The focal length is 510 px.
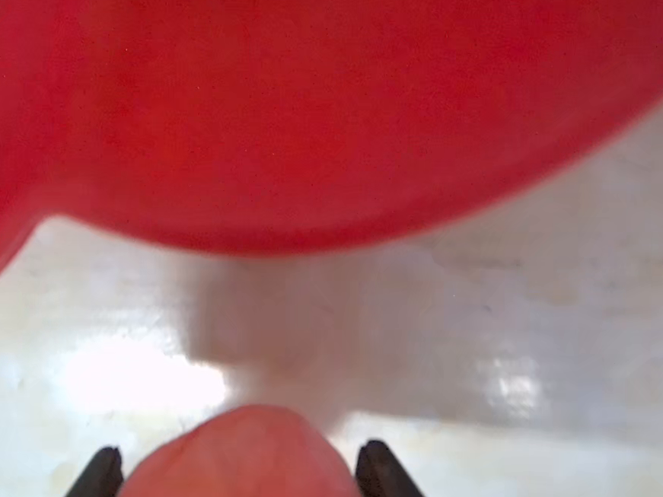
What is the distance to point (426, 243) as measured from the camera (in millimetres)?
102

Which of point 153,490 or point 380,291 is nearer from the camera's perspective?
point 153,490

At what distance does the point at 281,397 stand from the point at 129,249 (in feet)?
0.145

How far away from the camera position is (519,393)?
0.368ft

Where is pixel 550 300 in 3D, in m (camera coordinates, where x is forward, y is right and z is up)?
(0.105, 0.039, -0.008)

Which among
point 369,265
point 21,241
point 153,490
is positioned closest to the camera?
point 21,241

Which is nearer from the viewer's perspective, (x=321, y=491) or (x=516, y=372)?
(x=321, y=491)

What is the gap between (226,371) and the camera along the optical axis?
0.113 m

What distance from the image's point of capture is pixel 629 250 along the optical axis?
0.333 ft

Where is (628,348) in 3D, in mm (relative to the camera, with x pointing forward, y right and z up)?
(108, 53, -16)

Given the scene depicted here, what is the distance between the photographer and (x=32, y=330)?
112mm

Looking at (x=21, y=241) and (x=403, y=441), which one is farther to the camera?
(x=403, y=441)

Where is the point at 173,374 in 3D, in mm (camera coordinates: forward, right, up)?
(114, -36, -26)

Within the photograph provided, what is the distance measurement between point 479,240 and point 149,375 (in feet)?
0.246

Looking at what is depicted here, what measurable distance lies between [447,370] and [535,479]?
0.028 m

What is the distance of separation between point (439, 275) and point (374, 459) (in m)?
0.033

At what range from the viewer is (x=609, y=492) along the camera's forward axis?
0.389 feet

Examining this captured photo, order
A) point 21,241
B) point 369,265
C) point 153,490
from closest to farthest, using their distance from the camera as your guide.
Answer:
1. point 21,241
2. point 153,490
3. point 369,265

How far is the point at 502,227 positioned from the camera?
101 mm

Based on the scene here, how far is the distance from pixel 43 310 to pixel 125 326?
20 mm

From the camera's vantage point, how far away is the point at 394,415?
0.378 feet

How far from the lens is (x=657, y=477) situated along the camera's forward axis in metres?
0.117

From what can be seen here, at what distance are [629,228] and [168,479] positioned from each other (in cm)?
8.7
